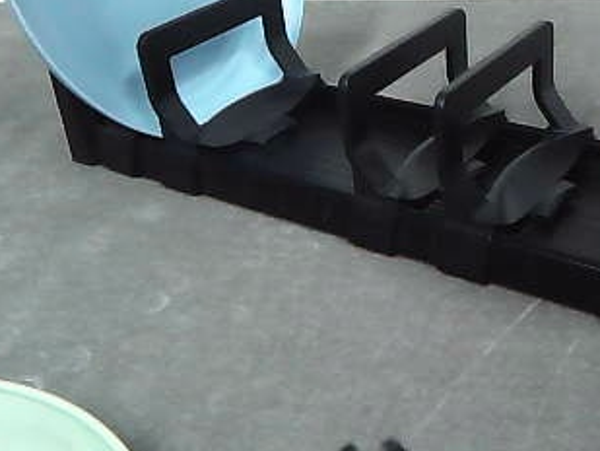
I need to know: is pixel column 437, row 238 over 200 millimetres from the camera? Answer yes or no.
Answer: yes
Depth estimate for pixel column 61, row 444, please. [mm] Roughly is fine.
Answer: Approximately 281 millimetres.
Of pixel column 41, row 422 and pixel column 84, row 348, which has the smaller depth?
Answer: Closer: pixel column 41, row 422
